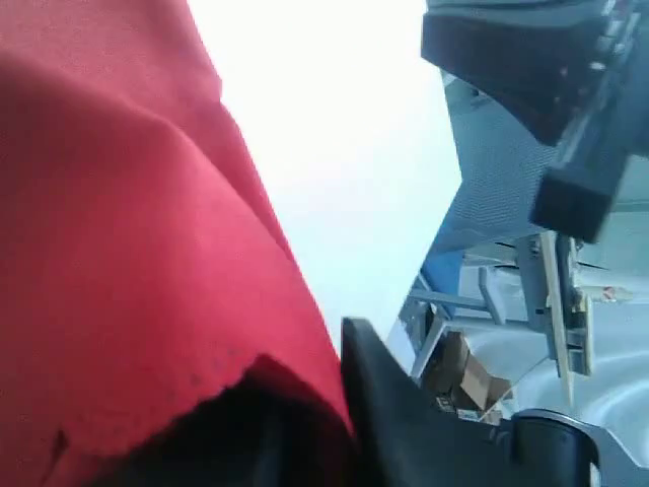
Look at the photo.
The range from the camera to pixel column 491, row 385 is 274.8 cm.
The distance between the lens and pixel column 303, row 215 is 38.2 cm.
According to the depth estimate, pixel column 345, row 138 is 44.4 cm from the camera.
